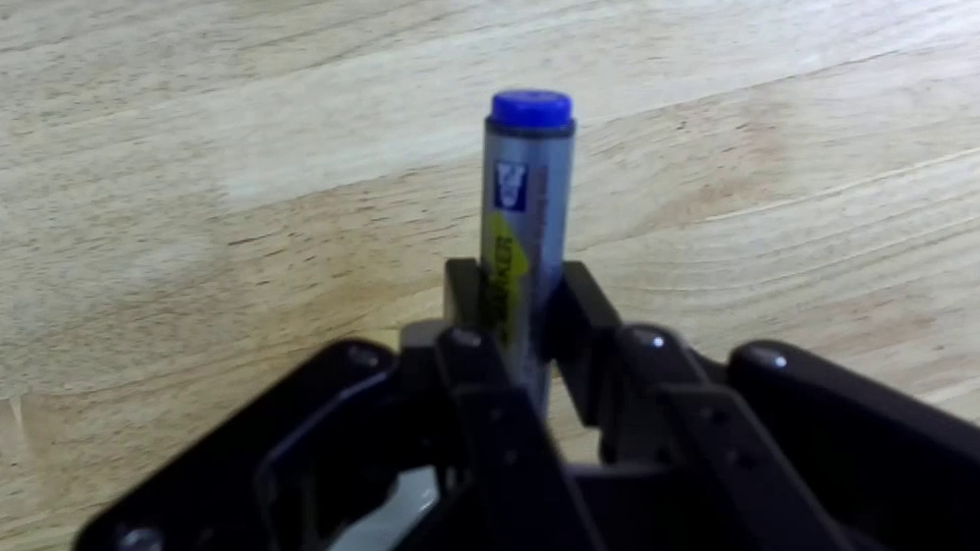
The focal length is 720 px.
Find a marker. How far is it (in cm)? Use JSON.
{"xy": [528, 133], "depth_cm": 14.8}
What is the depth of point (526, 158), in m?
0.149
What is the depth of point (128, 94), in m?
0.295
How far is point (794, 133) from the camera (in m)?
0.319
